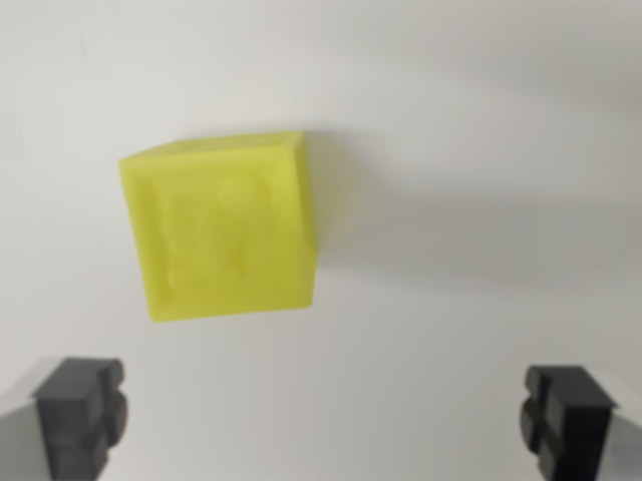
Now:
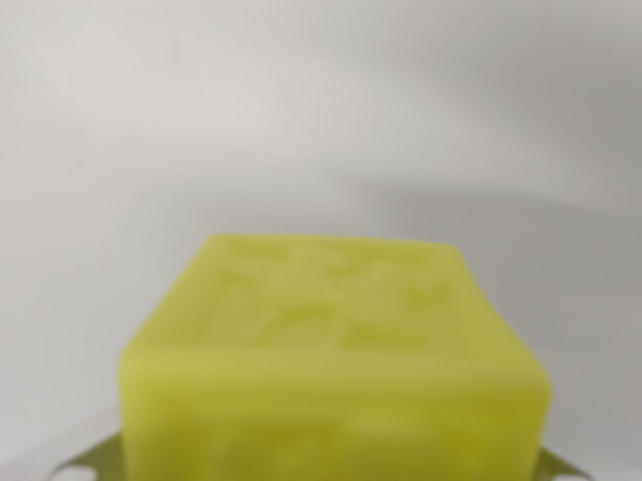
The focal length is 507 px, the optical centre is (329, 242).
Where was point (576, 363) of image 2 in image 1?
[490, 273]
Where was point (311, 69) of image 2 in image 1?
[200, 36]
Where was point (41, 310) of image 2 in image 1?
[7, 287]
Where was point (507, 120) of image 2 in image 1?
[380, 56]
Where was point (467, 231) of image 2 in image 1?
[366, 163]
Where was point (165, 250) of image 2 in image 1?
[103, 217]
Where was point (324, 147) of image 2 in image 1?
[224, 104]
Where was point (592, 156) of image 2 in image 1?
[463, 78]
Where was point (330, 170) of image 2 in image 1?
[234, 124]
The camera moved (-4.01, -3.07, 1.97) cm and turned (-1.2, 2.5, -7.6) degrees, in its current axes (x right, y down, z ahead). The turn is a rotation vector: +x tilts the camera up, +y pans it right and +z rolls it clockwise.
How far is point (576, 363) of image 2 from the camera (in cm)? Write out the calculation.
In image 1: (490, 273)
Lens distortion: small
Without the rotation = (490, 273) rotated by (1.2, -2.5, 7.6) degrees = (461, 281)
Shift in x = 461 − 576 = -115 px
Pixels from centre = 461 − 329 = 132 px
Depth = (focal length × move right − pixels from centre × move ahead) / shift = (507 × (-4.01) − 132 × 1.97) / (-115) = (-2033.07 − 260.04) / (-115) = -2293.11 / (-115) = 19.9 cm
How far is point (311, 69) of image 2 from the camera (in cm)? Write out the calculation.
In image 1: (200, 36)
Lens distortion: small
Without the rotation = (200, 36) rotated by (1.2, -2.5, 7.6) degrees = (205, 4)
Shift in x = 205 − 311 = -106 px
Pixels from centre = 205 − 329 = -124 px
Depth = (focal length × move right − pixels from centre × move ahead) / shift = (507 × (-4.01) − (-124) × 1.97) / (-106) = (-2033.07 − (-244.28)) / (-106) = -1788.79 / (-106) = 16.9 cm
